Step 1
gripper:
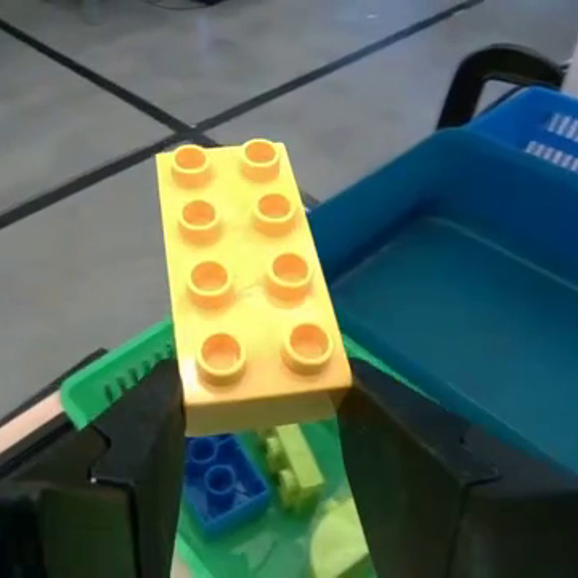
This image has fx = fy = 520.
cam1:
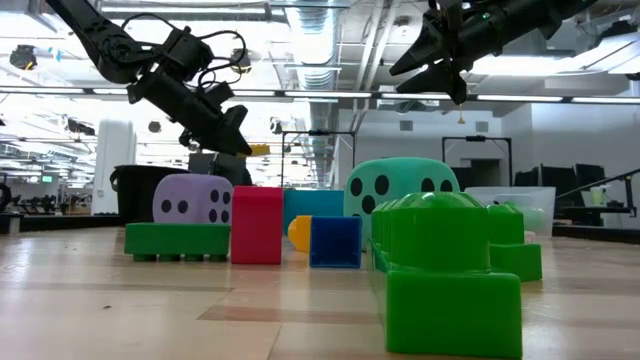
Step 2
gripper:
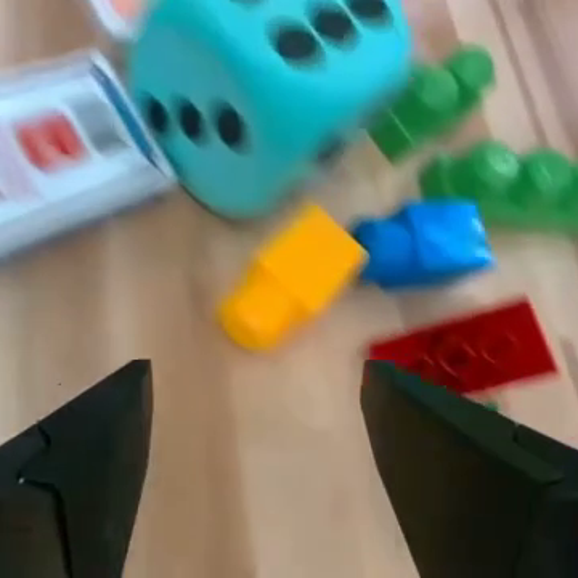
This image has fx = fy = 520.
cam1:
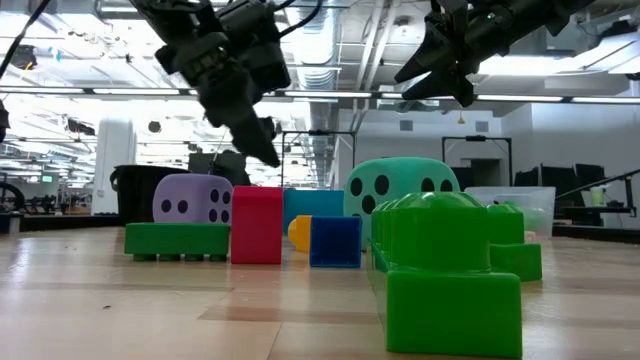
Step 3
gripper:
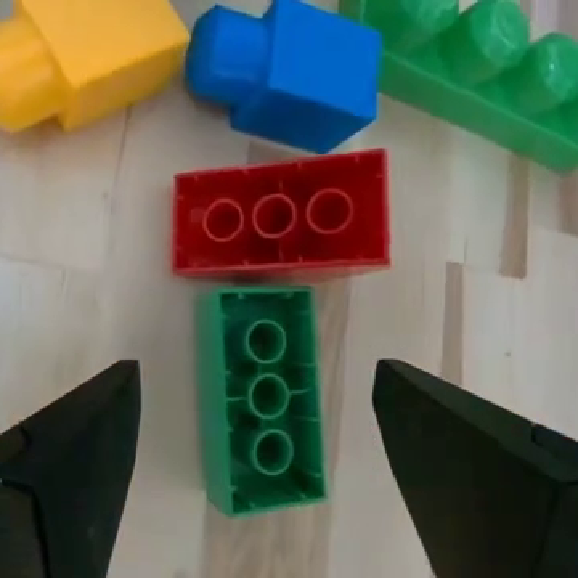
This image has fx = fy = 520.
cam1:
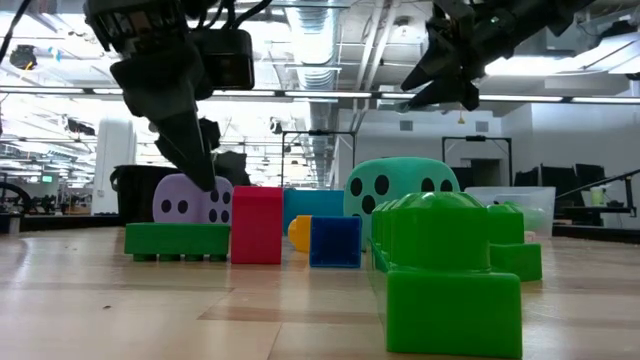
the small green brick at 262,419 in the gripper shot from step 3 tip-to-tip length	0.063 m
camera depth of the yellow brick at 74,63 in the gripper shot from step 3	0.133 m
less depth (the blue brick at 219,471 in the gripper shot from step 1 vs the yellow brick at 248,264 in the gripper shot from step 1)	the yellow brick
